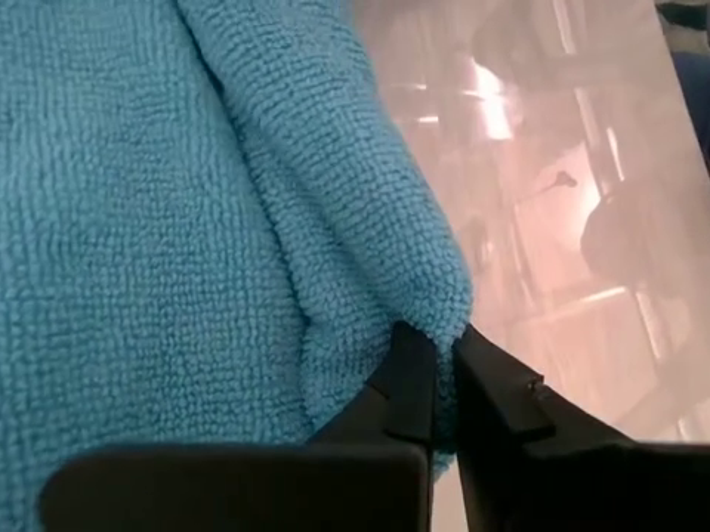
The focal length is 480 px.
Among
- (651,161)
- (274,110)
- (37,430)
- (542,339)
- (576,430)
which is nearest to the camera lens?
(576,430)

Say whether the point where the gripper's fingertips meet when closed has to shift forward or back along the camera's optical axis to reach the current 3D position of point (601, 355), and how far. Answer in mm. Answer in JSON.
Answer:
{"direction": "forward", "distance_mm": 49}

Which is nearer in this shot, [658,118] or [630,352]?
[630,352]

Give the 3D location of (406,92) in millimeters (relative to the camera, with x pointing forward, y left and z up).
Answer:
(145, -16, 53)

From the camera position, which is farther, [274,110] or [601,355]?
[601,355]

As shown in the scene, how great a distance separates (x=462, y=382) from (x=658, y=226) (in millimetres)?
161

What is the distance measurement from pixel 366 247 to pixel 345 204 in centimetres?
1.0

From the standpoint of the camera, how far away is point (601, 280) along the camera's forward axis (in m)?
0.167

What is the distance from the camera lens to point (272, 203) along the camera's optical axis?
4.44 inches

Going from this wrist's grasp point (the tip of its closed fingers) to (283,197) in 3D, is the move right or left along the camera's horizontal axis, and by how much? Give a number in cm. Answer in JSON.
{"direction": "left", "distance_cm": 3.6}

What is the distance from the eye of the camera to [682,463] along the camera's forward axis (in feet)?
0.107

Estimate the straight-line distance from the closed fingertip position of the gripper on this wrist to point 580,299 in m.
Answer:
0.078

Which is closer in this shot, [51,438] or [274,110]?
[51,438]

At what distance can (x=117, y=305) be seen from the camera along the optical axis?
96 millimetres

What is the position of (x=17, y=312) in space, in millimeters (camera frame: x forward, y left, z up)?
(87, 58, -8)

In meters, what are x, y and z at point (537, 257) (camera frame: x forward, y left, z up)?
(0.155, -0.061, 0.003)

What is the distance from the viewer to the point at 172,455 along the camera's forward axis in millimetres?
36

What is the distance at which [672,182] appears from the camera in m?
0.206

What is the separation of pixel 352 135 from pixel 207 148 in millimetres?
34

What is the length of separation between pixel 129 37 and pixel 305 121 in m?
0.045

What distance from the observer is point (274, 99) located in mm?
108

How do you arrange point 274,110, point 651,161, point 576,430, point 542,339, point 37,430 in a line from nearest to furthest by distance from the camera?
point 576,430, point 37,430, point 274,110, point 542,339, point 651,161

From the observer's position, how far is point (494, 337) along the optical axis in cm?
13.8

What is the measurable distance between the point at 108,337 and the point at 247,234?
3.4cm

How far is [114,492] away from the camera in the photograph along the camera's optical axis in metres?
0.036

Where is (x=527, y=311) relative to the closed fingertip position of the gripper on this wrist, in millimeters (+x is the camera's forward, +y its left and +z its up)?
(38, -35, 6)

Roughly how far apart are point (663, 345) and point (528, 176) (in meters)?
0.086
